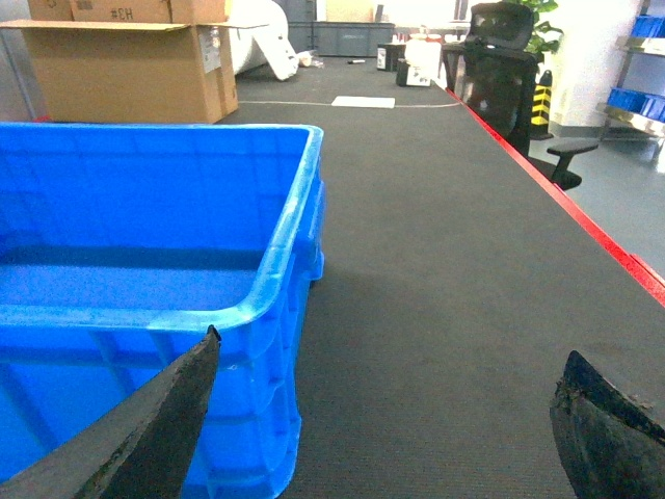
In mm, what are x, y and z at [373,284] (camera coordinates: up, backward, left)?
(-33, -515, -41)

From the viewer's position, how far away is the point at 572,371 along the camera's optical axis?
95 millimetres

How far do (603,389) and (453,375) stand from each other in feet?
1.040

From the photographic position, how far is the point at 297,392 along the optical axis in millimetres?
366

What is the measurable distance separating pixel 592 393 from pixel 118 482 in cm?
9.0

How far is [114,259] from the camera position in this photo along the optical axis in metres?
0.528

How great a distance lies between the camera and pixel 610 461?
0.078m

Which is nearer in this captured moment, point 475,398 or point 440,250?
point 475,398

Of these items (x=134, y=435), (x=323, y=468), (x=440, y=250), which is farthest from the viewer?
(x=440, y=250)

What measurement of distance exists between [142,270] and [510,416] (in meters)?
0.434

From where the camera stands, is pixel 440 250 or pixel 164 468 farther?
pixel 440 250

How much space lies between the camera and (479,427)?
0.337 metres

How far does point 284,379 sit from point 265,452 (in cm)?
4.6

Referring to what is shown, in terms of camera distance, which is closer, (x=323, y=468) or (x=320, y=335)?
(x=323, y=468)

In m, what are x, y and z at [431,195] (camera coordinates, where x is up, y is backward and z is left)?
(0.115, -0.773, -0.170)

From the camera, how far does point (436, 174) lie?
0.872m

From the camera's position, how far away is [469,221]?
0.680 meters

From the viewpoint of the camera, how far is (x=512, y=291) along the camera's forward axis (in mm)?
507

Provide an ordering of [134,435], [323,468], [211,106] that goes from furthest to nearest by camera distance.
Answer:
[211,106], [323,468], [134,435]

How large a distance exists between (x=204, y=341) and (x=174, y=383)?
0.019 meters

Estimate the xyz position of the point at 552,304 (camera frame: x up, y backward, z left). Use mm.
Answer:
(-54, -485, -248)

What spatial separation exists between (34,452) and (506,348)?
391 millimetres

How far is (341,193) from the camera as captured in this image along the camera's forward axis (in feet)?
2.543
